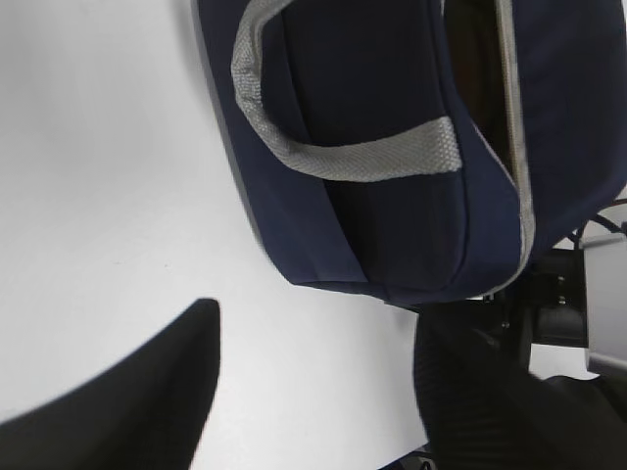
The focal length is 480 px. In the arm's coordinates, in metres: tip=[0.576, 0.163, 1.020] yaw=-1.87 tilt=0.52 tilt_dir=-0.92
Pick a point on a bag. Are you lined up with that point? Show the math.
Bag: at (392, 196)
Where the gripper would land: (209, 276)
Error right in the image ≈ 0.053 m
Error up in the image ≈ 0.046 m
Image right, in the arm's axes = (cos(yaw), sin(yaw)) = (cos(-1.87), sin(-1.87)) = (-0.295, -0.956)
Image up, in the arm's axes = (-sin(yaw), cos(yaw)) = (0.956, -0.295)
Move = error right × image right + error up × image up = 0.053 × (-0.295, -0.956) + 0.046 × (0.956, -0.295) = (0.028, -0.064) m
New position = tip + move = (0.576, 0.163) + (0.028, -0.064) = (0.604, 0.099) m
Distance to move = √(0.028² + (-0.064)²) = 0.070 m
Lined up (within 0.02 m)? 0.070 ≥ 0.02, so no
